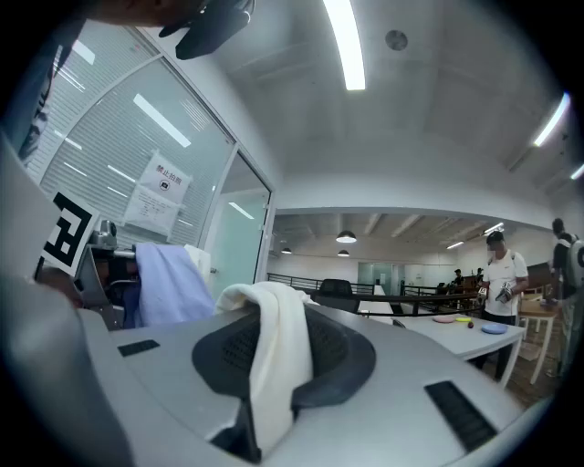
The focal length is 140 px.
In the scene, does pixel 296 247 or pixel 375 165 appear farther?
pixel 296 247

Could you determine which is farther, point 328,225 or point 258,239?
point 328,225

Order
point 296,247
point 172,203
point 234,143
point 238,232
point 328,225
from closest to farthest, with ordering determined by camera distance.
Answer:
point 172,203 → point 234,143 → point 238,232 → point 328,225 → point 296,247

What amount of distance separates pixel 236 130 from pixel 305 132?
1627 millimetres

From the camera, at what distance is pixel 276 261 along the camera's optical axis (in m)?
8.05

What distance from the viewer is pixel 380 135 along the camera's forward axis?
200.3cm

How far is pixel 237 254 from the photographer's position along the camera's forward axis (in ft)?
5.50

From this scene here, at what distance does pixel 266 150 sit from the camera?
1745 millimetres

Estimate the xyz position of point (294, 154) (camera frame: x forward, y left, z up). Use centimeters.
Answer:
(245.1, -9.6, 156.2)

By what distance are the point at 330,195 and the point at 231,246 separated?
5.031ft

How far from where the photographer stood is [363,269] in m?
7.04

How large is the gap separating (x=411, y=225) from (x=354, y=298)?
6.00 meters

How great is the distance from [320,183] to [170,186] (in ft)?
6.32

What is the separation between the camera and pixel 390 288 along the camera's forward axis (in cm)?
639.7

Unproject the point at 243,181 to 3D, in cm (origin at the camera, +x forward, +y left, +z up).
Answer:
(151.3, 53.7, 63.6)

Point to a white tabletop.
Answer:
[451,339]

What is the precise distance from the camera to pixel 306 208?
2.04m

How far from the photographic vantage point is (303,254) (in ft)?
25.27
